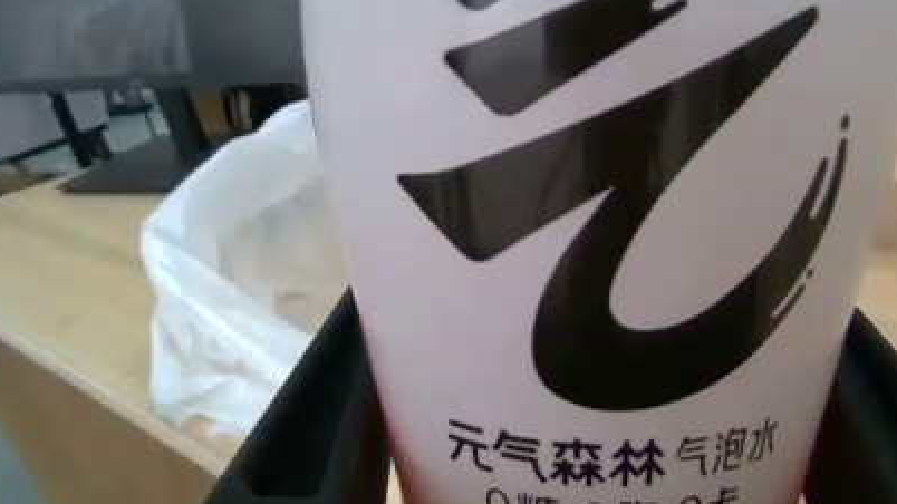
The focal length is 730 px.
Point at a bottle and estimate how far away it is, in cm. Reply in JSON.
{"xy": [614, 74], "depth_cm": 5.8}
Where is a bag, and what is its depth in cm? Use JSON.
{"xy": [242, 259], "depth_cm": 54.1}
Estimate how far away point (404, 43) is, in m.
0.061
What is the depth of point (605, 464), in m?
0.078
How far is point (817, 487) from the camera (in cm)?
10.0
